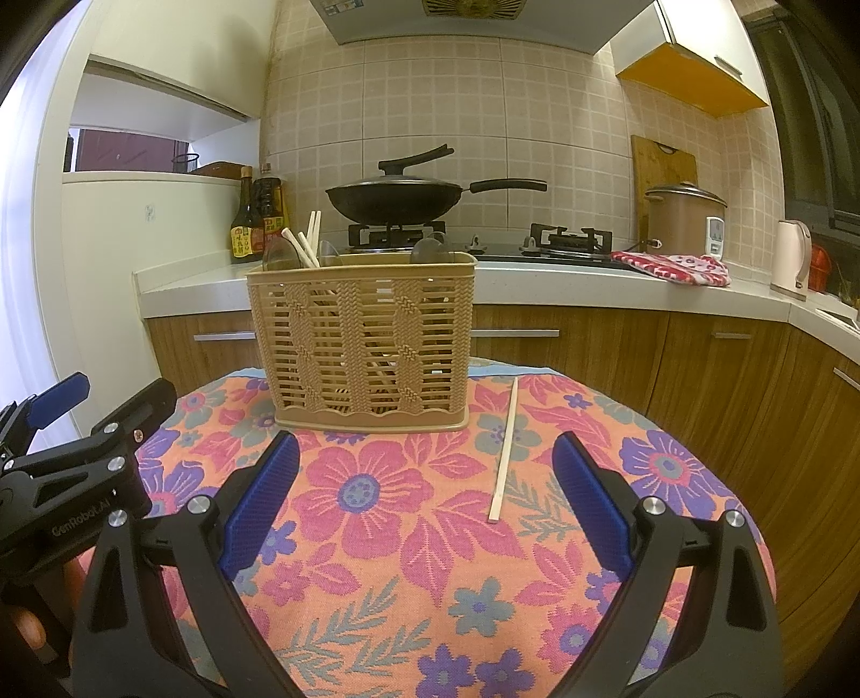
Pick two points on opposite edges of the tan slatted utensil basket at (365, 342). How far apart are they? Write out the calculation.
Physical span ~ 16.2 cm
Edges: (361, 254), (362, 431)
Apparent span = sqrt((362 - 361)**2 + (431 - 254)**2) = 177 px
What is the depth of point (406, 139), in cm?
87.4
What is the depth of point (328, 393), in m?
0.271
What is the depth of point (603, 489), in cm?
7.0
